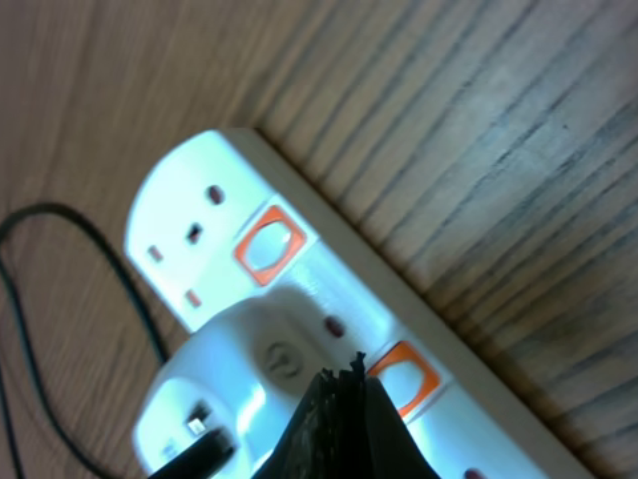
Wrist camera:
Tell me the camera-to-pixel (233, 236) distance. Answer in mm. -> 134
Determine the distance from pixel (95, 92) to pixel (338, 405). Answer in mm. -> 182
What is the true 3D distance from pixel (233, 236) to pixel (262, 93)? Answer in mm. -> 50
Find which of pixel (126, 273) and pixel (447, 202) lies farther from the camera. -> pixel (126, 273)
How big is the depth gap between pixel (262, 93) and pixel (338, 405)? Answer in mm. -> 70
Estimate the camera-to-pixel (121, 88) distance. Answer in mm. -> 186
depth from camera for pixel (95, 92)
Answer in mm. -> 196
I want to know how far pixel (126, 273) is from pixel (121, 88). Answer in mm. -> 87
